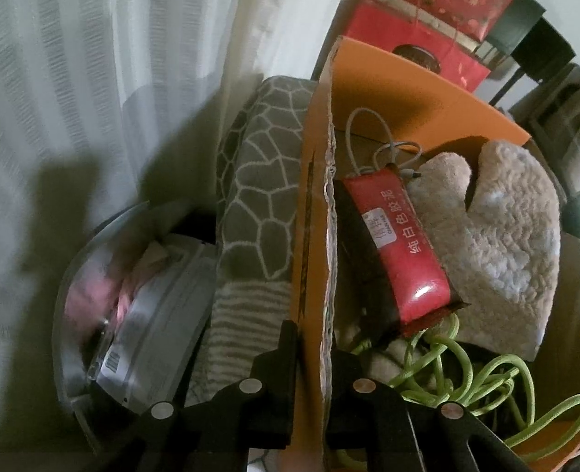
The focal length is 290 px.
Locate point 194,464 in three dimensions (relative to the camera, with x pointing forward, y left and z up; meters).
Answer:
(0.048, 0.024, -0.052)

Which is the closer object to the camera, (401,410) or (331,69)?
(401,410)

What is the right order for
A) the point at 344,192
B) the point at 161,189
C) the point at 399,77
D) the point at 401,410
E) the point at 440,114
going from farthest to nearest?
the point at 161,189, the point at 440,114, the point at 399,77, the point at 344,192, the point at 401,410

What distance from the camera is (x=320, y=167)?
12.0 centimetres

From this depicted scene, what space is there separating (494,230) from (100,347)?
53.8cm

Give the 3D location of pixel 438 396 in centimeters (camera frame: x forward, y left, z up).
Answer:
(12.2, -8.2, -8.7)

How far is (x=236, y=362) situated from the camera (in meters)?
0.152

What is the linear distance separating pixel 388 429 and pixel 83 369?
455 millimetres

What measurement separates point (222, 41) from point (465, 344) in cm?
34.6

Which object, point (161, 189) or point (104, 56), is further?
point (161, 189)

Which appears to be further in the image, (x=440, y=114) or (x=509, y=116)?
(x=509, y=116)

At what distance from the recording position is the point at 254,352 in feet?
0.511

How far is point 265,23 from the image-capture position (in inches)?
8.81

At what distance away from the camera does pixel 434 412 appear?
0.205 feet

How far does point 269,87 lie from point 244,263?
7.97 inches

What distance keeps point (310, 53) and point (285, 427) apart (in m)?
0.496

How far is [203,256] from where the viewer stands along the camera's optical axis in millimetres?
478

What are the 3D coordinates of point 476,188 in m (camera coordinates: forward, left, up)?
(0.223, -0.174, 0.048)

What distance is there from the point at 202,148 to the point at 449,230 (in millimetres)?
330

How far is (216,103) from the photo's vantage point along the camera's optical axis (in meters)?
0.320

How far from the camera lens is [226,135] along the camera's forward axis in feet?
1.080

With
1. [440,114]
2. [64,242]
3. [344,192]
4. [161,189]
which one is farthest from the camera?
[161,189]

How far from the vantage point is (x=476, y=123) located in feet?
0.732
